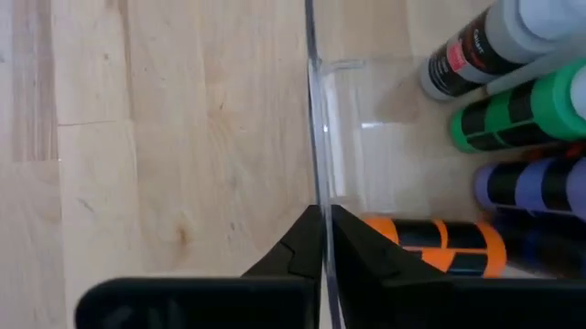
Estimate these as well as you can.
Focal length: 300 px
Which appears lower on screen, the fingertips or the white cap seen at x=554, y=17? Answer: The fingertips.
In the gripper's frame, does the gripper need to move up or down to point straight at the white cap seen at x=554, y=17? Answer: Up.
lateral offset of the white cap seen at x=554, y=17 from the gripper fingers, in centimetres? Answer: Right: 9.2 centimetres.
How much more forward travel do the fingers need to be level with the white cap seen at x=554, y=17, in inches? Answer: About 1.3 inches.
